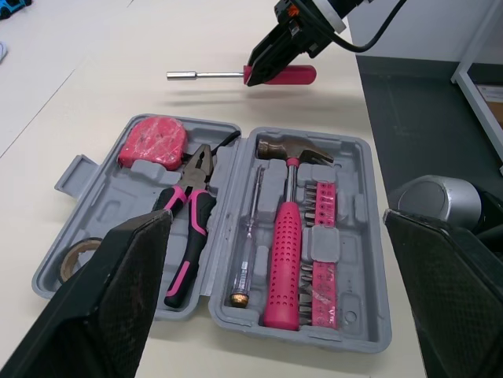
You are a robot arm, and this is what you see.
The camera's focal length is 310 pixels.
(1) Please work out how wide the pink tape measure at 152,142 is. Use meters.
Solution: 0.058
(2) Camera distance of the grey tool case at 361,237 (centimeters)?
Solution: 25.5
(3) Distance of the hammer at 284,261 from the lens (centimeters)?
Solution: 22.5
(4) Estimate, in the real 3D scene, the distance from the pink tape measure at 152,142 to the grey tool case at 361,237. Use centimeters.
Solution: 20.8
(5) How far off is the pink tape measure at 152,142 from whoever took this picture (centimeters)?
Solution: 29.6
